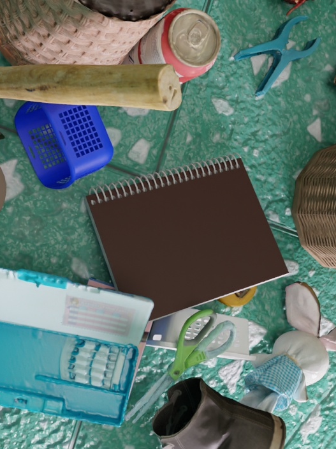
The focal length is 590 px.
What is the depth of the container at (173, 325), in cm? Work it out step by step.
Edge pixels: (152, 325), (249, 340)
Real span ≈ 12.2 cm
Span in the image = √((249 − 152)² + (340 − 325)²) = 98 px
Distance from the camera = focal length × real span ÷ span in the image = 590 × 12.2 ÷ 98 = 73.4 cm
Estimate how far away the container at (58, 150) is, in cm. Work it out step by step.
Edge pixels: (29, 101), (68, 187)
Real span ≈ 10.1 cm
Span in the image = √((68 − 29)² + (187 − 101)²) = 94 px
Distance from the camera = focal length × real span ÷ span in the image = 590 × 10.1 ÷ 94 = 63.4 cm
